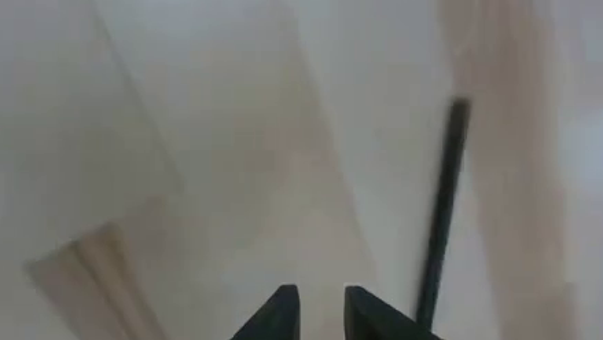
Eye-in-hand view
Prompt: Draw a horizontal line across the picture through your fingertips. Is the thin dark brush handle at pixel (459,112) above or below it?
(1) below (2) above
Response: 2

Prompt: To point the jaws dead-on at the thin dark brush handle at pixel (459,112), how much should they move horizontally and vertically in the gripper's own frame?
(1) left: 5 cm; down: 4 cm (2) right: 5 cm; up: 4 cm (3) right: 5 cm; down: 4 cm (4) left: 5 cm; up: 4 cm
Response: 2

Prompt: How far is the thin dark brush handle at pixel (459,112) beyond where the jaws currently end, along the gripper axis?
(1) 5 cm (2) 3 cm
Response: 1

